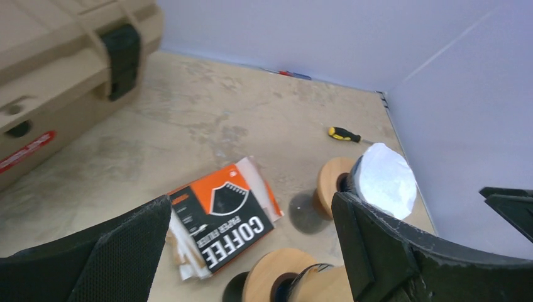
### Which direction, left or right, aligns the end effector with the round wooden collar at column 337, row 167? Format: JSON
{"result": "right"}

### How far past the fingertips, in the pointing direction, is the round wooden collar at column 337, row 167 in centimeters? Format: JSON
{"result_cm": 20.6}

